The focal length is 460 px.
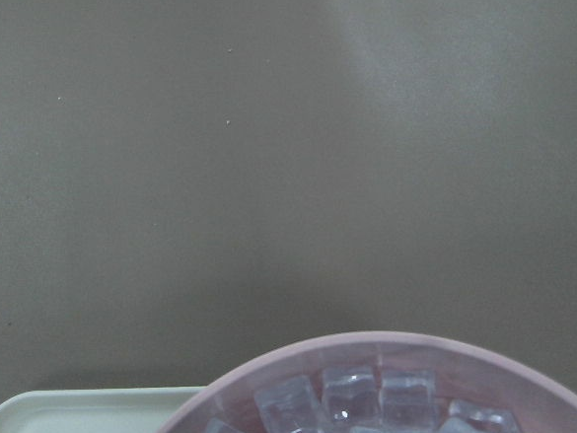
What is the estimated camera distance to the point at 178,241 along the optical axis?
0.913 feet

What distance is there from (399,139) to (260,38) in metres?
0.123

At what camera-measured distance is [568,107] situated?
0.283 m

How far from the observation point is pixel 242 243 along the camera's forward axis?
27.4cm

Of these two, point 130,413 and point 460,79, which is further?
point 460,79

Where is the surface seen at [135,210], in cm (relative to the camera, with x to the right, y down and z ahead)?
(-9.6, -0.4, 28.8)

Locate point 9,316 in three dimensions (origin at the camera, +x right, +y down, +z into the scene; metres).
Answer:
(-0.167, 0.060, 0.272)

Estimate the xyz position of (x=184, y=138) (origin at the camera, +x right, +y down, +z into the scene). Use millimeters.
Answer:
(-68, -51, 302)

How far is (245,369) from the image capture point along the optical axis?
0.156m

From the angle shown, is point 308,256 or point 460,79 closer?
point 308,256

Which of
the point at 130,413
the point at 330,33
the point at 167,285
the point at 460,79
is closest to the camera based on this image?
the point at 130,413

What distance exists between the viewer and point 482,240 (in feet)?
0.856

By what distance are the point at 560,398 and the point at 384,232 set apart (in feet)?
0.452

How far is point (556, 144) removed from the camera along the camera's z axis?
27.6 centimetres

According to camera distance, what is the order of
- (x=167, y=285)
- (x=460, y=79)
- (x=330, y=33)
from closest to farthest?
(x=167, y=285), (x=460, y=79), (x=330, y=33)

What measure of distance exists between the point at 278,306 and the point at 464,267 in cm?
10.6

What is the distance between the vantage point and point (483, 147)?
28.0 cm

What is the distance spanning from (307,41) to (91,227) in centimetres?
19.0

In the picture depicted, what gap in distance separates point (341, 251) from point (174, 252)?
3.95 inches

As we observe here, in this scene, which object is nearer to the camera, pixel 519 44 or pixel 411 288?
pixel 411 288

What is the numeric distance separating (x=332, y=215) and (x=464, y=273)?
80 millimetres

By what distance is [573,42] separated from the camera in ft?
0.978

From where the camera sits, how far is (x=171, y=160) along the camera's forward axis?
11.70 inches
